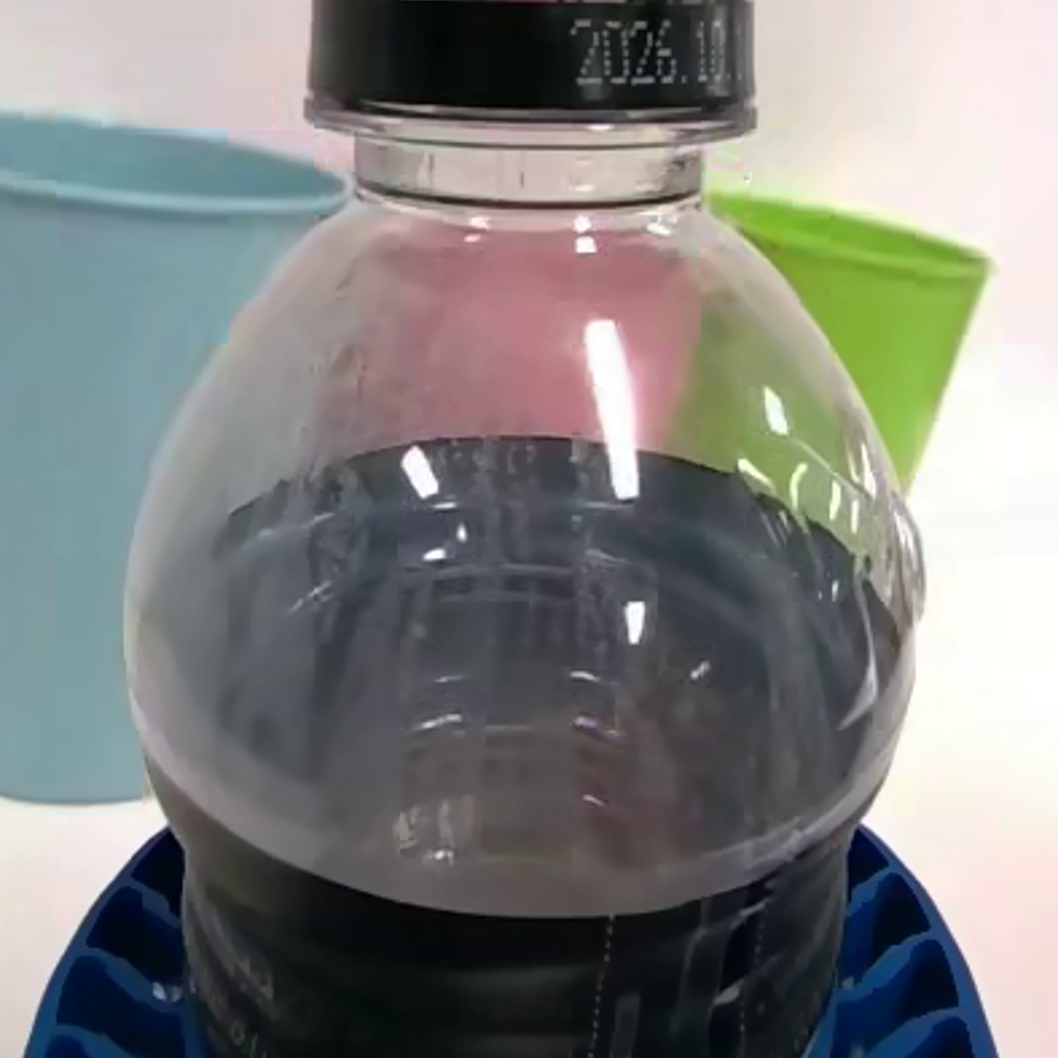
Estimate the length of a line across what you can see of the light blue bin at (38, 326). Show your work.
Actual size ≈ 26.6 cm
Edge pixels: (112, 127), (112, 798)
Size in the image = 798 - 127 = 671 px
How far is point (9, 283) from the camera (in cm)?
31.1
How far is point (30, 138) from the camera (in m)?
0.415
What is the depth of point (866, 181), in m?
0.620
